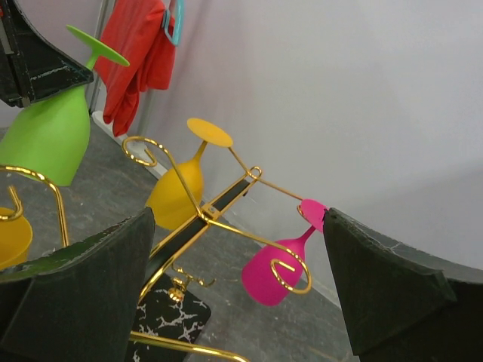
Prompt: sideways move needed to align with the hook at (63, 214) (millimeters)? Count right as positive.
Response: -131

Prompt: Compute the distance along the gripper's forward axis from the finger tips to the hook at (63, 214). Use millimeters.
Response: 38

